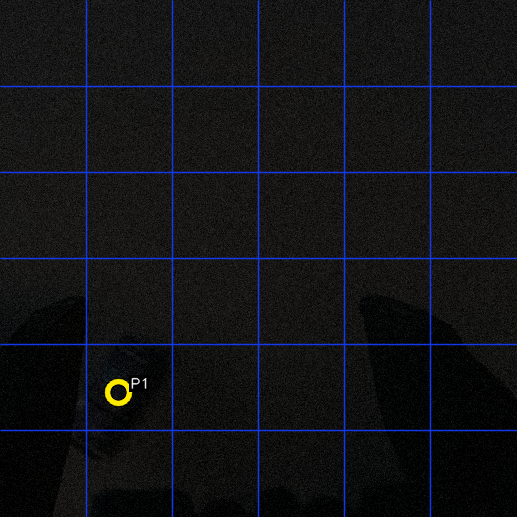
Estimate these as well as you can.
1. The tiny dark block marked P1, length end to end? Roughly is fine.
Around 4 centimetres.
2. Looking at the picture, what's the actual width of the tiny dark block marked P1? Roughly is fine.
Around 2 centimetres.
